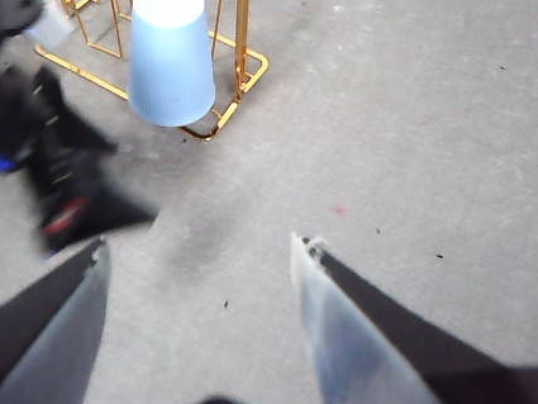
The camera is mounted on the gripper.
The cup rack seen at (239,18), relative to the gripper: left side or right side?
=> right
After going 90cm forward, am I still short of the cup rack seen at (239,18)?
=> no
